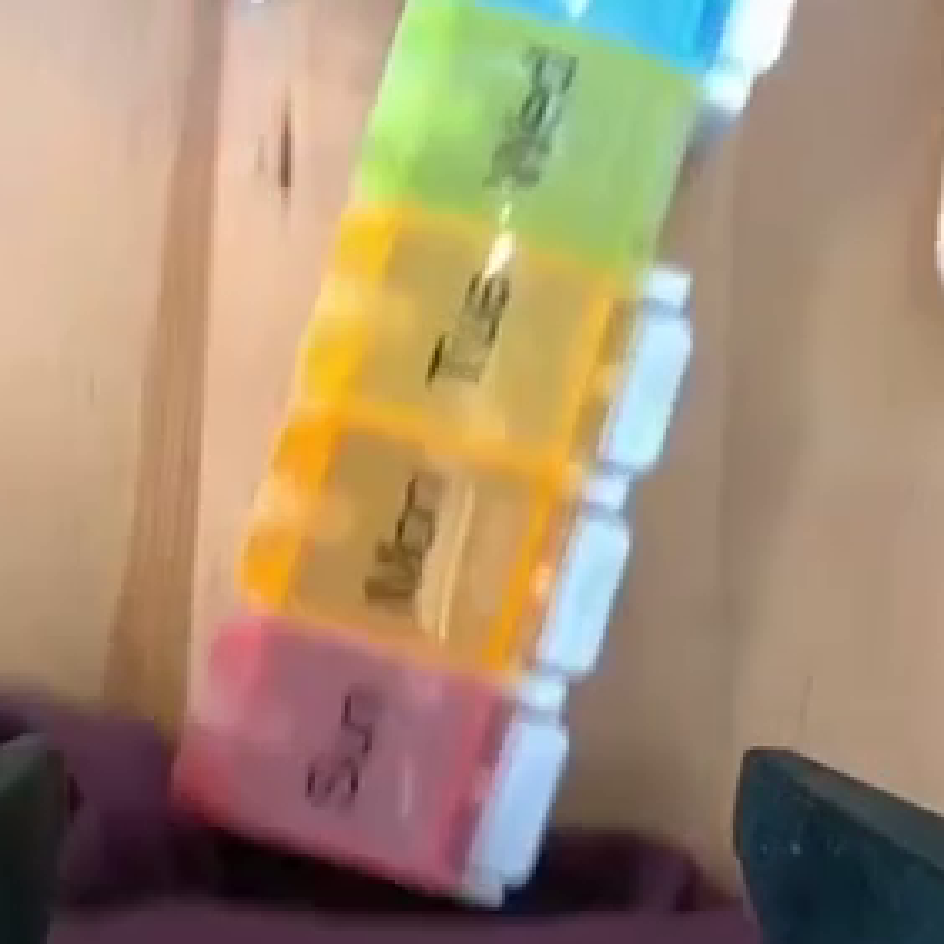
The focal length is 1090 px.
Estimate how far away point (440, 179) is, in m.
0.16
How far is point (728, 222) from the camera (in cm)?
18.3
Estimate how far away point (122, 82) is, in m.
0.19
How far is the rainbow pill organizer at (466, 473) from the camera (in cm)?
16.0
